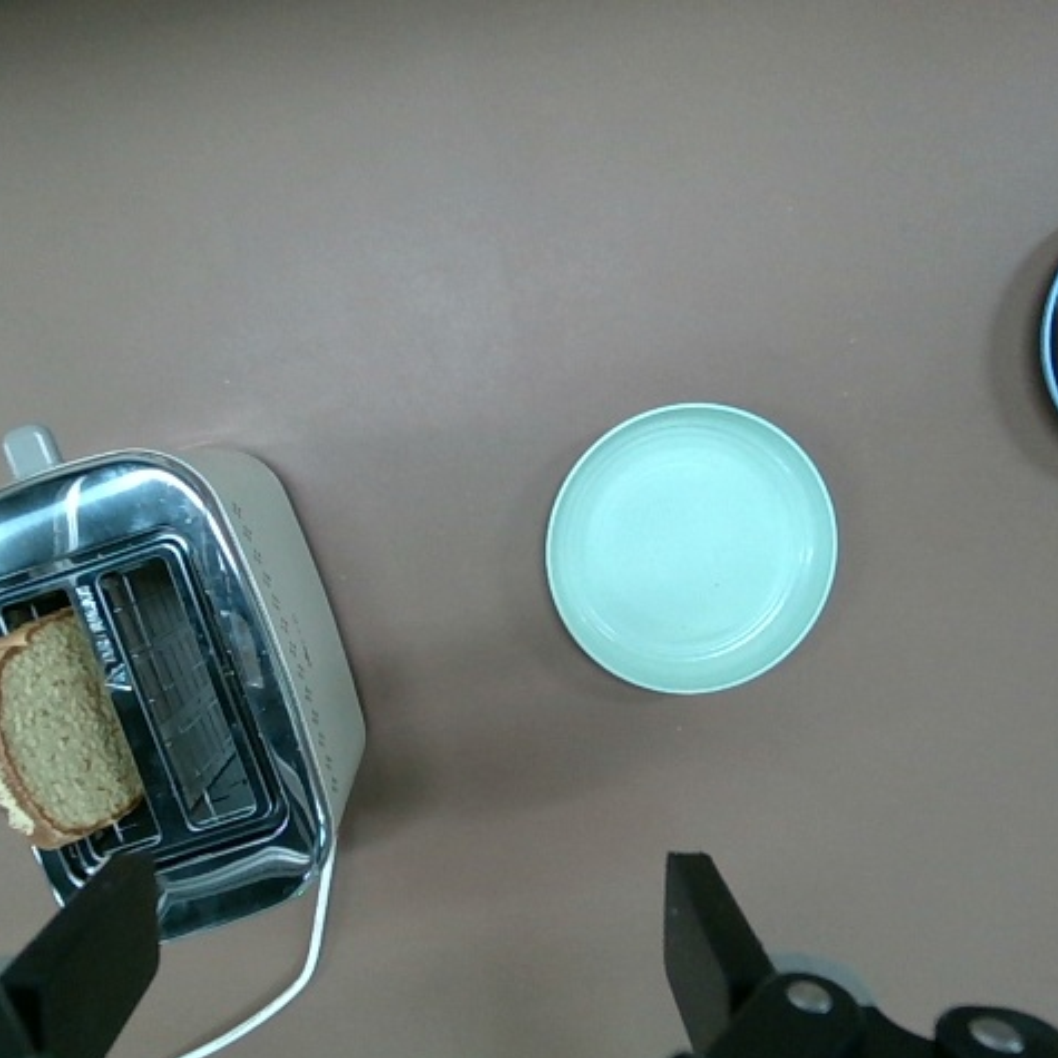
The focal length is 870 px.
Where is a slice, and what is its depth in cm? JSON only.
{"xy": [43, 729], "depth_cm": 40.4}
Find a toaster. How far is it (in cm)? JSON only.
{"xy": [177, 555], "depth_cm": 42.2}
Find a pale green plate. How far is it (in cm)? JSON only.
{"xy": [691, 540], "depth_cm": 60.0}
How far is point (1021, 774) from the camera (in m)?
0.627
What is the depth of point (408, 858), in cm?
63.1
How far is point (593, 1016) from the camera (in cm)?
64.7
